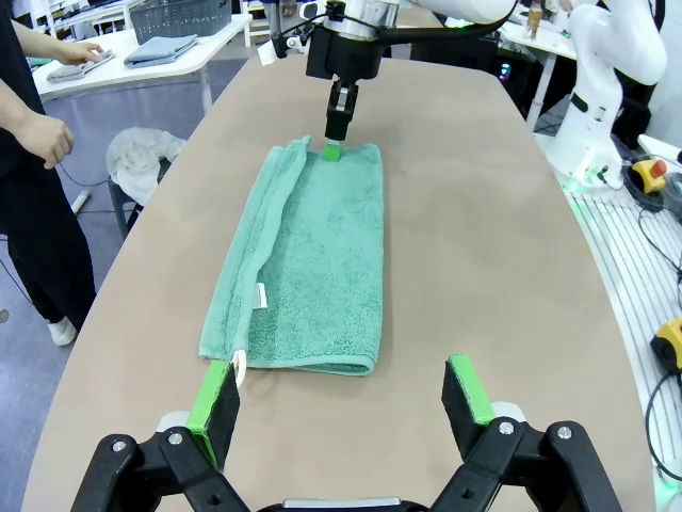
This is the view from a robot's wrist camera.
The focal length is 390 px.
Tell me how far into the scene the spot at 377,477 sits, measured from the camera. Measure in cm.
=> 27.4
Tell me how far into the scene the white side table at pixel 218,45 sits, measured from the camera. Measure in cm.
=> 95.6
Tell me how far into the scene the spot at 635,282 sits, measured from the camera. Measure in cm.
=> 58.9
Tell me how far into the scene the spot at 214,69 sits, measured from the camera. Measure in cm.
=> 293.7
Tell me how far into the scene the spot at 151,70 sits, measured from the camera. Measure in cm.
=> 82.5
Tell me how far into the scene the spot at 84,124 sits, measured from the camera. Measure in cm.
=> 241.9
